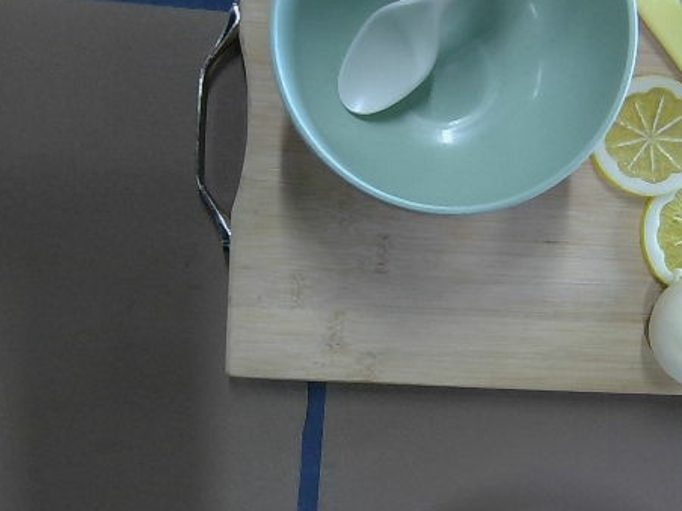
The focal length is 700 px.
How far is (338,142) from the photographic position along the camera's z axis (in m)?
0.286

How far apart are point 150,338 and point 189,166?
85 millimetres

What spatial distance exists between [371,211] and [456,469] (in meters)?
0.136

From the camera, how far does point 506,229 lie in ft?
1.100

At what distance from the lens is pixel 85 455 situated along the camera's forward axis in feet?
1.130

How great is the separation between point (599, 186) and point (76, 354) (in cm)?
26.6

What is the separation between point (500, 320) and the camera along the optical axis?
337 millimetres

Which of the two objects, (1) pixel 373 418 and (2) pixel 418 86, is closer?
(2) pixel 418 86

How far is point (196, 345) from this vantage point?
1.124 feet

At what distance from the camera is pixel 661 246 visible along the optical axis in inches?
13.20

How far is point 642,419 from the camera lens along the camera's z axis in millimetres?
344

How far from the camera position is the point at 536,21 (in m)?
0.299

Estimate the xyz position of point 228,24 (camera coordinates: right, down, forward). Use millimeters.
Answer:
(-53, -109, 336)

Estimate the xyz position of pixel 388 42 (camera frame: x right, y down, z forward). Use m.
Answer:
(0.020, -0.090, 0.297)

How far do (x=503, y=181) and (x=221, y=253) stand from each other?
14.1 centimetres

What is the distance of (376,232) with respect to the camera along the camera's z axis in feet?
1.096

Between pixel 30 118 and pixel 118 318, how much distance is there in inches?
4.02

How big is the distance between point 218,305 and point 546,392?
169mm

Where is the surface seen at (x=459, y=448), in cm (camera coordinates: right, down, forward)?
(5.9, 9.7, 34.5)

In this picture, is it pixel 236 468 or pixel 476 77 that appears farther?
pixel 236 468
